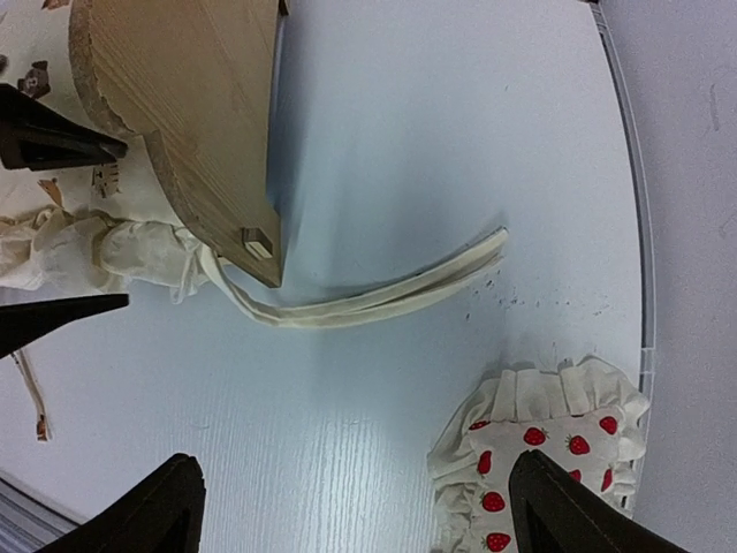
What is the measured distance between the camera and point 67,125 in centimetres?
14.2

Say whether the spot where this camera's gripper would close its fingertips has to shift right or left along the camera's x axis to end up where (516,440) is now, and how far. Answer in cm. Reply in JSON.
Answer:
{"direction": "right", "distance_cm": 11.2}

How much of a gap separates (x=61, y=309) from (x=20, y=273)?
151 mm

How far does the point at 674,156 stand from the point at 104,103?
0.454 metres

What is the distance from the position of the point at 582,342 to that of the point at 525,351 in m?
0.055

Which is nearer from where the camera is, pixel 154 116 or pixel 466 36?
pixel 154 116

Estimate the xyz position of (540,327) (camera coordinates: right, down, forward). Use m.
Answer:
(0.151, 0.042, 0.307)

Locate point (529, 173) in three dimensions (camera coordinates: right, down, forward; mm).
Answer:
(156, -96, 337)

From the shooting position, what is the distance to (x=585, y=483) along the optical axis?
227 millimetres

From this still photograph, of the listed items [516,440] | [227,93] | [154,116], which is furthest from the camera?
[516,440]

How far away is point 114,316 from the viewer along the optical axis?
32.6cm

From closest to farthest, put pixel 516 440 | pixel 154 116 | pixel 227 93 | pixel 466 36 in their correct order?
1. pixel 154 116
2. pixel 227 93
3. pixel 516 440
4. pixel 466 36

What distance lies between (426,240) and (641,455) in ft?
0.905

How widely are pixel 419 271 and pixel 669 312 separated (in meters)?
0.249

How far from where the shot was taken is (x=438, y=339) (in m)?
0.309

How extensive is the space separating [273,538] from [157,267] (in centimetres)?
23.8

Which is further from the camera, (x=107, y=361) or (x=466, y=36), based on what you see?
(x=466, y=36)

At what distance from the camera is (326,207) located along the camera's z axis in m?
0.337

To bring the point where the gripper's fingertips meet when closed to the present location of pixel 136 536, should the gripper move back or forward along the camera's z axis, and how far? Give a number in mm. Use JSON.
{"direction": "back", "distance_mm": 35}

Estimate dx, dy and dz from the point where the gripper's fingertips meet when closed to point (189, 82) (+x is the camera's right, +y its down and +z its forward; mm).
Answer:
(-84, -148, 73)

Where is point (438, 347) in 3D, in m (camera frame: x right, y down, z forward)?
(0.062, 0.056, 0.308)

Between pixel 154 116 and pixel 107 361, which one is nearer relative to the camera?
pixel 154 116

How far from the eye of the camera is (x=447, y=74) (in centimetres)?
36.4

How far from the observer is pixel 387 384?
303 millimetres

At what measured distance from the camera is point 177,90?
15.5 cm

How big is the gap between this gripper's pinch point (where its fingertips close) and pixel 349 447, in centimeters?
21.7

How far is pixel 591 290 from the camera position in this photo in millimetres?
311
